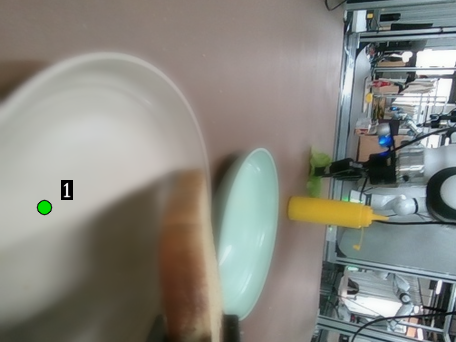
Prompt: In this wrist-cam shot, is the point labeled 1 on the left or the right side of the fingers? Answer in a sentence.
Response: Relative to the gripper, the point labeled 1 is on the left.

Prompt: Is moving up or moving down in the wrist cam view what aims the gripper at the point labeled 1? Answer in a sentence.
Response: Pointing the TCP at the point labeled 1 means moving it in the image up.

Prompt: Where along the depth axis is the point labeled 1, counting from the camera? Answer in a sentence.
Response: The depth at the point labeled 1 is 16.7 centimetres.

